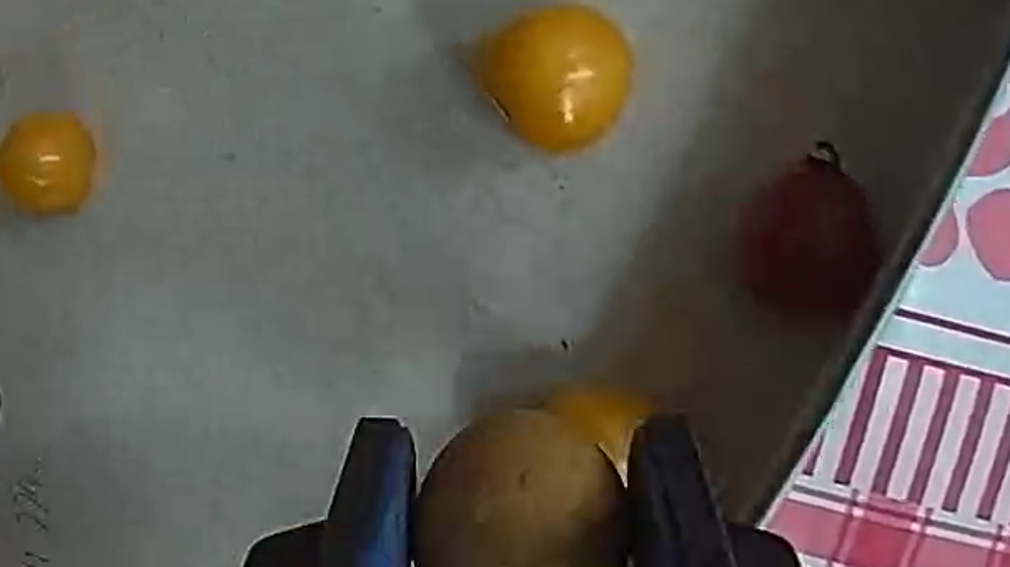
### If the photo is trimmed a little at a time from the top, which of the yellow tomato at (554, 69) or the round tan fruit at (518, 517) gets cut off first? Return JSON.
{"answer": "the yellow tomato"}

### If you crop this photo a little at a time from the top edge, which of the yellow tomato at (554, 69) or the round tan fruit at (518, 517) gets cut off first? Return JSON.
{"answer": "the yellow tomato"}

